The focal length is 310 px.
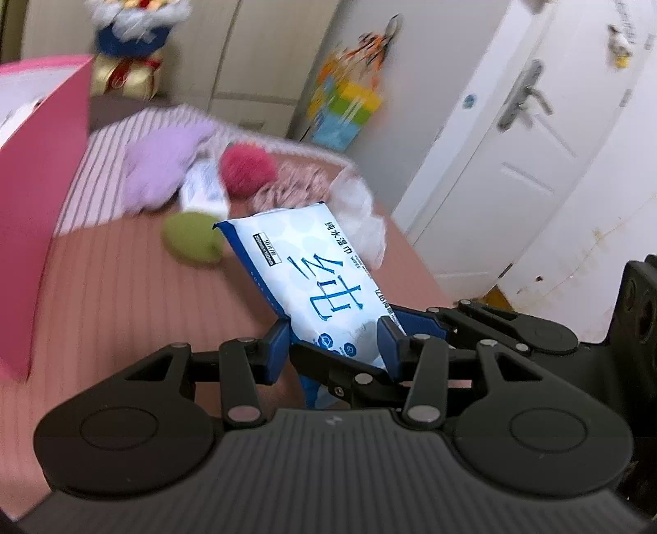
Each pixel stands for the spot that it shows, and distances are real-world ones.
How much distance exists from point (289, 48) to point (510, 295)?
4.906ft

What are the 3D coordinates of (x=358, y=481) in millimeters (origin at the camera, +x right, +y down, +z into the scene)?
(5, 39, 42)

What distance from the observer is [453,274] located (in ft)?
3.778

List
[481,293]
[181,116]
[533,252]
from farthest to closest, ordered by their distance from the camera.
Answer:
[481,293] → [533,252] → [181,116]

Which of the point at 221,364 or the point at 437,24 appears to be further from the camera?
the point at 437,24

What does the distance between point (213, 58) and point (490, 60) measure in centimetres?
79.1

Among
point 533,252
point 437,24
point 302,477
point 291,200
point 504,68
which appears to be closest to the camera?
point 302,477

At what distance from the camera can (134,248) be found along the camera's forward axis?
0.662 feet

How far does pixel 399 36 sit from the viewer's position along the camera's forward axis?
655 millimetres

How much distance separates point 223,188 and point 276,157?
142mm

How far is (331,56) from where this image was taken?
0.771 meters

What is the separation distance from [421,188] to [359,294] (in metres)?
0.601

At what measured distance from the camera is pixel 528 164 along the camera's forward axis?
2.613 ft

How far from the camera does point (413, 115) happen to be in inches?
25.61

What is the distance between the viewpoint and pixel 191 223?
0.671ft

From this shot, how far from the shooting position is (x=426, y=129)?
625mm

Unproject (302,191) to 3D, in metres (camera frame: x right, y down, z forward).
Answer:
(-0.028, -0.060, 0.290)

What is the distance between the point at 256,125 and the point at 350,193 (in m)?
0.951

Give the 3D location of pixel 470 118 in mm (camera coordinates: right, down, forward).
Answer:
(312, -304, 591)

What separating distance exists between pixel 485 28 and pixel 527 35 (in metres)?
0.120

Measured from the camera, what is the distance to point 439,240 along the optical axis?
912mm

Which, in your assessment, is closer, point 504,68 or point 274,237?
point 274,237

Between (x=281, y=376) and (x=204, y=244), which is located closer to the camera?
(x=281, y=376)
